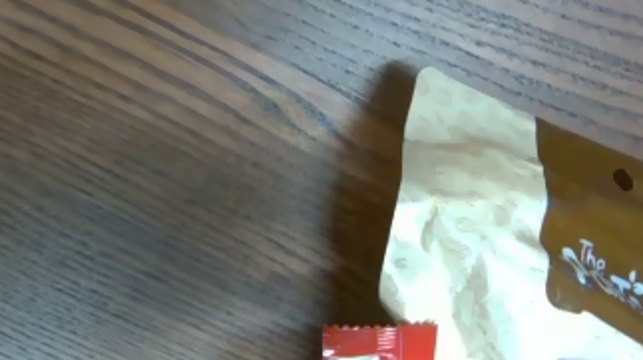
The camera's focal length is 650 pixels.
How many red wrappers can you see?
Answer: One
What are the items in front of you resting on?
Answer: A wooden surface
Tell me the distance from the viewpoint to the spot at [275, 88]. Roughly is fine.
Answer: 0.21 metres
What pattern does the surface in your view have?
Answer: It has a streaky wood grain with darker and lighter lines.
